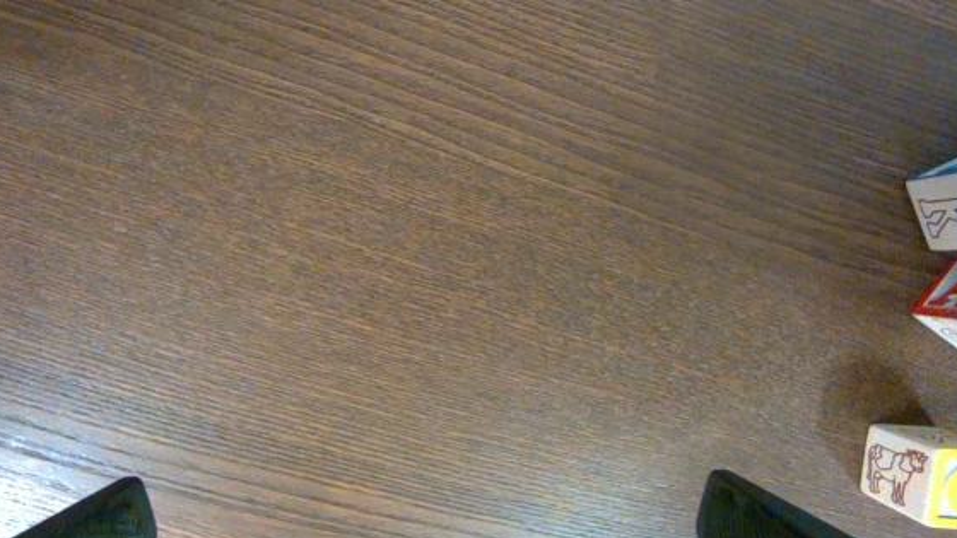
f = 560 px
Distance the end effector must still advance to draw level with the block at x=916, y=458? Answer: Roughly 9.1 centimetres.
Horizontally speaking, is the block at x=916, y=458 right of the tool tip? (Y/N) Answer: Y.
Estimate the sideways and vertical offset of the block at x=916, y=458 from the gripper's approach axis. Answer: Right by 18.4 centimetres and down by 6.9 centimetres.
